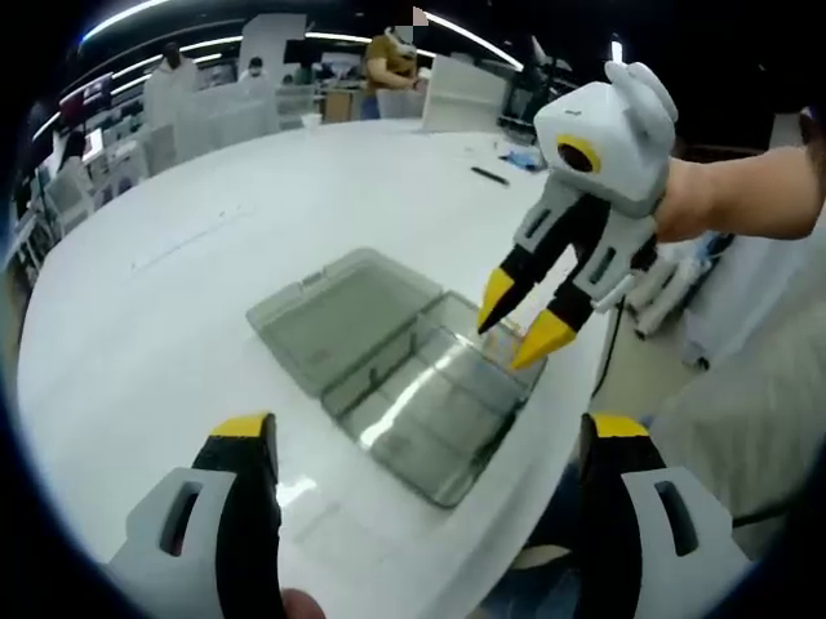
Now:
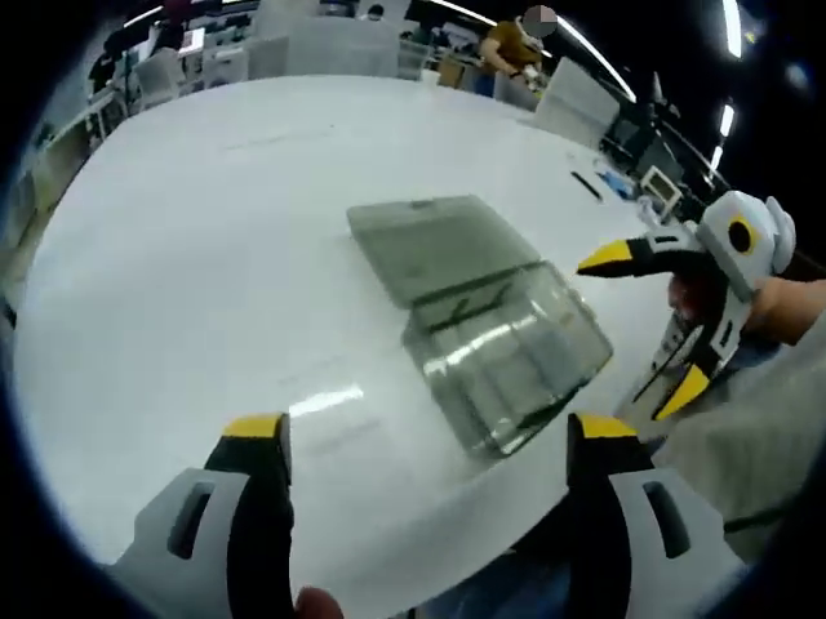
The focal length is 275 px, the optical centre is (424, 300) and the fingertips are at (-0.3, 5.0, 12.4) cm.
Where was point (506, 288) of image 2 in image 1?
[414, 336]
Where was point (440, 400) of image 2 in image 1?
[387, 466]
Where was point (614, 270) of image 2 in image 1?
[513, 298]
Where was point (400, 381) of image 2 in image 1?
[344, 460]
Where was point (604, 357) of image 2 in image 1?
[538, 369]
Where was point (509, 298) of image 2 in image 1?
[422, 342]
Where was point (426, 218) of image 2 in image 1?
[323, 289]
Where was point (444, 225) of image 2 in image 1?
[343, 288]
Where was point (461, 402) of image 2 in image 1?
[406, 462]
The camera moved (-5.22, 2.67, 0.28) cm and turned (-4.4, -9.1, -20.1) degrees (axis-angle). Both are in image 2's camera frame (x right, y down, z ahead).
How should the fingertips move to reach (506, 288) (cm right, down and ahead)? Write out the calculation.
Match in image 1: (414, 336)
Lens distortion: small
Corrected for the turn = (414, 336) rotated by (4.4, 9.1, 20.1) degrees = (449, 317)
Disparity in x = 449 - 506 = -57 px
Pixels from centre = 449 - 424 = 25 px
Depth = (focal length · move right - pixels from centre · move ahead) / disparity = (275 · (-5.22) - 25 · 0.28) / (-57) = (-1435.5 - 7) / (-57) = -1442.5 / (-57) = 25.3 cm
Right of the camera ≈ 7.8 cm
Down from the camera ≈ -1.2 cm
From the fingertips = (right, down, depth) - fingertips = (7.8, -1.2, 25.3) - (-0.3, 5.0, 12.4) = (8.1, -6.2, 12.9) cm
Between the fingers? no
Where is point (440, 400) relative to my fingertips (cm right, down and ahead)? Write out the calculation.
Match in image 1: (387, 466)
Lens distortion: too large to triangulate
Estimated depth ≈ 18.6 cm
Right of the camera ≈ 1.2 cm
Down from the camera ≈ 7.1 cm
From the fingertips = (right, down, depth) - fingertips = (1.2, 7.1, 18.6) - (-0.3, 5.0, 12.4) = (1.5, 2.1, 6.2) cm
Between the fingers? no
